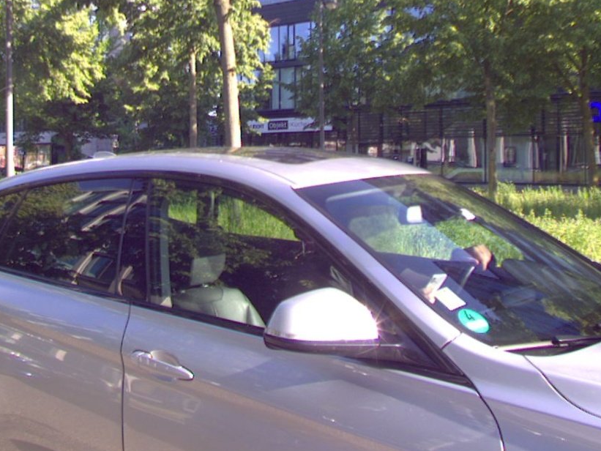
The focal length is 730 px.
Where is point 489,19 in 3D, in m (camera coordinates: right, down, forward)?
(4.66, -5.05, 19.03)

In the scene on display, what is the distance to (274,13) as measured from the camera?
5148 cm

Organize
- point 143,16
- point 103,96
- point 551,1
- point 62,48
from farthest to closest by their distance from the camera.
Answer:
point 103,96 → point 62,48 → point 143,16 → point 551,1

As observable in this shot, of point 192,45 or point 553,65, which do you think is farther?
point 553,65

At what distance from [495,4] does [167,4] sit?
12255 mm

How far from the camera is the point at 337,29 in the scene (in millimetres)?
31774

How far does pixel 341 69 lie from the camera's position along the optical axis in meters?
31.6

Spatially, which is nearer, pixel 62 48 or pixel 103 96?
pixel 62 48

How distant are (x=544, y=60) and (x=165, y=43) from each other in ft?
44.8

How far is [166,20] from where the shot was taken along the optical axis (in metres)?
24.8

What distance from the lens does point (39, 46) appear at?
90.9ft

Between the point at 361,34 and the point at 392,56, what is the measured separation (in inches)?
82.9

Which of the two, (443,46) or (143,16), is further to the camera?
(143,16)

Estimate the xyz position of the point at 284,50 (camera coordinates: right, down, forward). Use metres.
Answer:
(-1.22, -12.86, 55.01)

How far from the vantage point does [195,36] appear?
75.5 ft

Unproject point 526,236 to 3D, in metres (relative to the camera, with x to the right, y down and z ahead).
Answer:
(0.84, 0.03, 2.99)

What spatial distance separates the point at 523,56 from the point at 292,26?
82.3ft

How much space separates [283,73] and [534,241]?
165ft

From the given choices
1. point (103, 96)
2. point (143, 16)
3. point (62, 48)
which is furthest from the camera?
point (103, 96)

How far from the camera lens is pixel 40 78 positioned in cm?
2830

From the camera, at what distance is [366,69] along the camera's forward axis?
32.6 metres

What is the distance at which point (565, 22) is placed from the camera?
20168 mm

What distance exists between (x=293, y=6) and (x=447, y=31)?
33.5 metres
